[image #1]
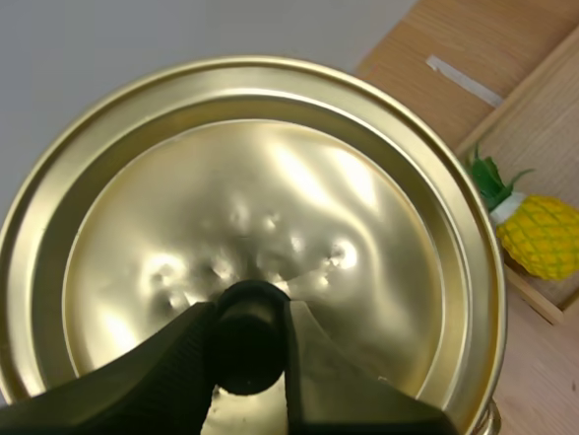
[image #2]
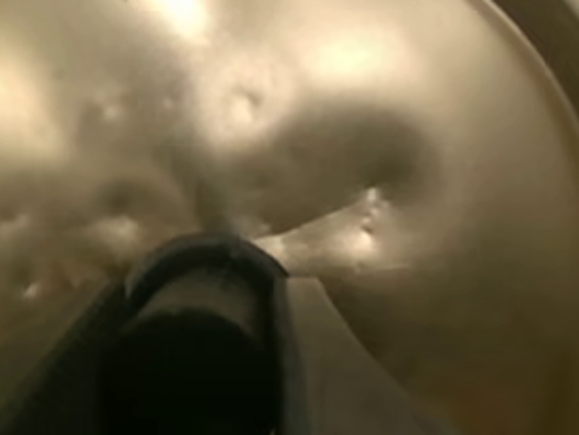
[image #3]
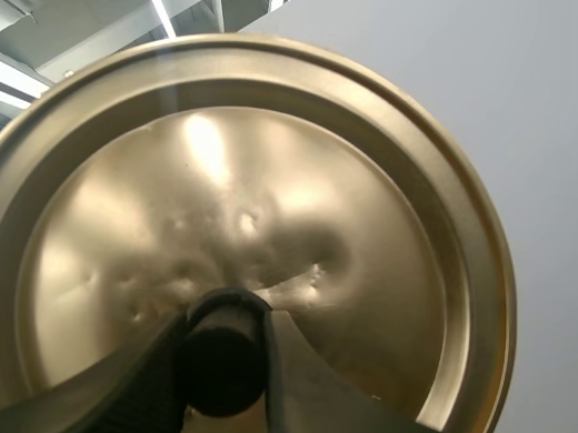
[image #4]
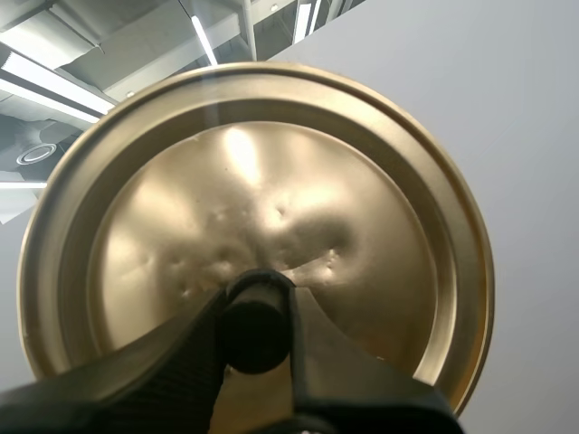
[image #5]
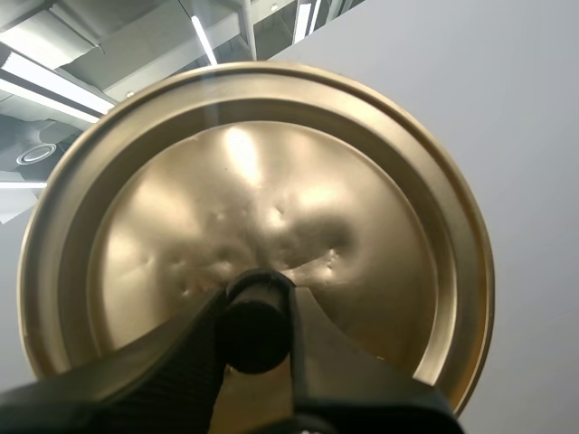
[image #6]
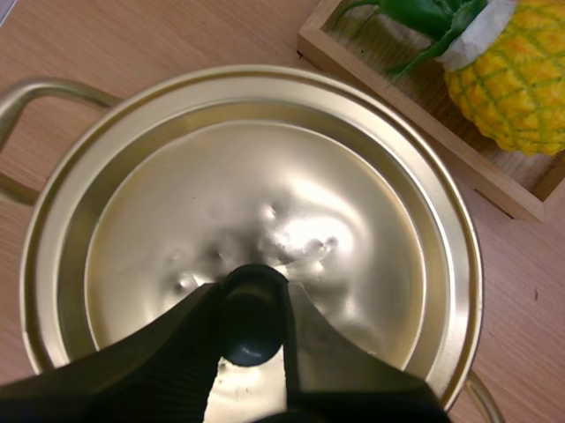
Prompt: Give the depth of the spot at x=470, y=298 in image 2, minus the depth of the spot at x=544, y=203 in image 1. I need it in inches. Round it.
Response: -7 inches

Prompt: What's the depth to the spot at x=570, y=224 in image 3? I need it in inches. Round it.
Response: approximately 14 inches

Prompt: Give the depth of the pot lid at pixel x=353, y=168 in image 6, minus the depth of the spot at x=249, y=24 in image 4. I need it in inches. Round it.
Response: -66 inches

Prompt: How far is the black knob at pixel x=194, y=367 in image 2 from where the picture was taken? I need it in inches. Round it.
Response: approximately 4 inches

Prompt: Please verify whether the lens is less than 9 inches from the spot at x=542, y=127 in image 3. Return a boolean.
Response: false

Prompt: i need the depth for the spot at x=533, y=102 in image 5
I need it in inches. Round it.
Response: approximately 14 inches

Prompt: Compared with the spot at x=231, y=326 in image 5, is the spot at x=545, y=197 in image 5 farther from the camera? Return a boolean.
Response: true

